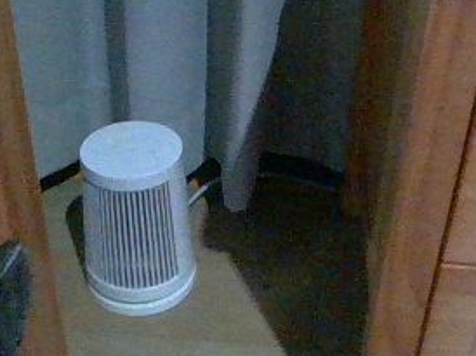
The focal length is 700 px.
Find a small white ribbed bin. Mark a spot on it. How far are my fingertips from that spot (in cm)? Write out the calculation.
Where the fingertips would meet: pixel (303, 271), depth ≈ 10.2 cm
Small white ribbed bin: pixel (136, 219), depth ≈ 72.8 cm
Forward = object depth - fingertip depth = 72.8 - 10.2 = 62.6 cm
Right of the fingertips ≈ -12.0 cm
Down from the fingertips ≈ 7.7 cm
Distance = sqrt(forward^2 + right^2 + down^2) = sqrt(62.6^2 + (-12.0)^2 + 7.7^2) = 64.2 cm
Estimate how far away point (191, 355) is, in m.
0.753
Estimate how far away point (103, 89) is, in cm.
88.7
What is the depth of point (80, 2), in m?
0.820
